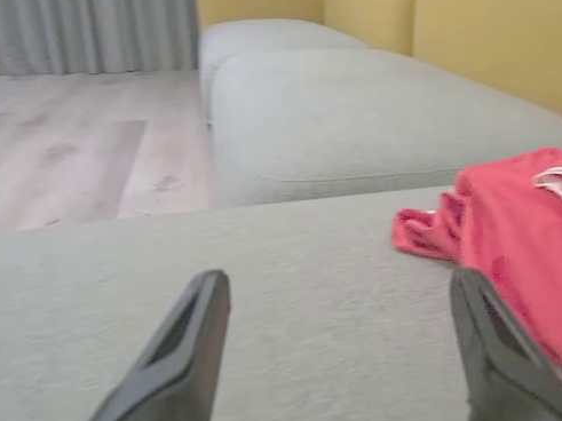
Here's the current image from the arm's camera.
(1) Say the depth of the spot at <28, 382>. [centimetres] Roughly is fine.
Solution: 27 centimetres
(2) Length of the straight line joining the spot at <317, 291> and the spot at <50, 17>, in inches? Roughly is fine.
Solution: 145 inches
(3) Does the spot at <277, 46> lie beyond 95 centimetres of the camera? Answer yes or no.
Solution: Yes
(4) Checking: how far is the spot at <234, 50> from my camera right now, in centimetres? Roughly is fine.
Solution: 177 centimetres
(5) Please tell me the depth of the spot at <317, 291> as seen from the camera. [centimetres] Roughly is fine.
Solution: 33 centimetres
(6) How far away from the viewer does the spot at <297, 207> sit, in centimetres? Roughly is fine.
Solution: 47 centimetres
